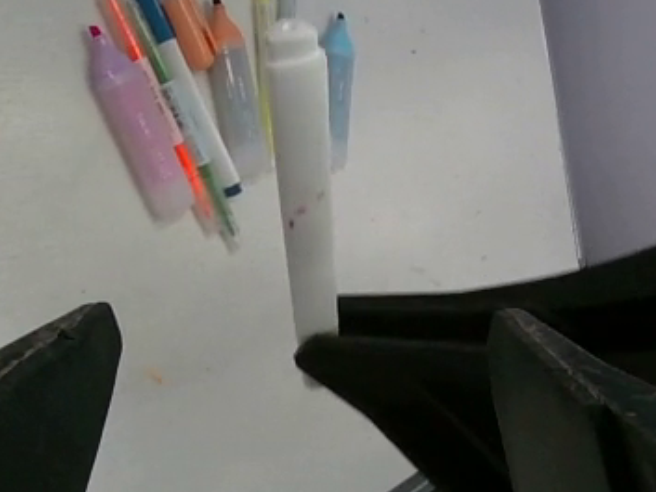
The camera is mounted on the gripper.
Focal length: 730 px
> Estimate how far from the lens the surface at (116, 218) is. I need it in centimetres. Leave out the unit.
37.5
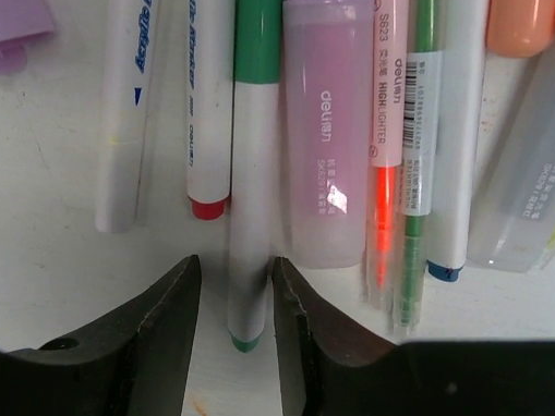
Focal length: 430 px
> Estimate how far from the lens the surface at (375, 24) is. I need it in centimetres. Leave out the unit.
11.7
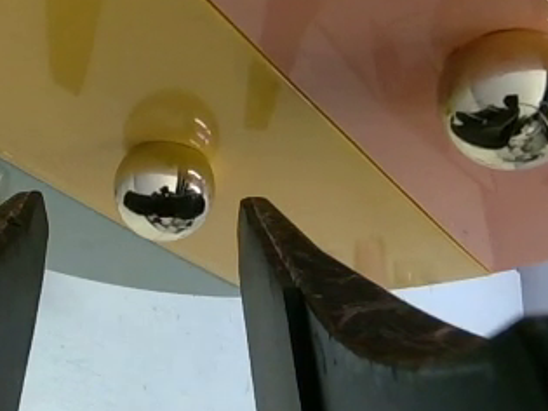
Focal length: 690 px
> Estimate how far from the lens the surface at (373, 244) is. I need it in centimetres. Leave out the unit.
19.8
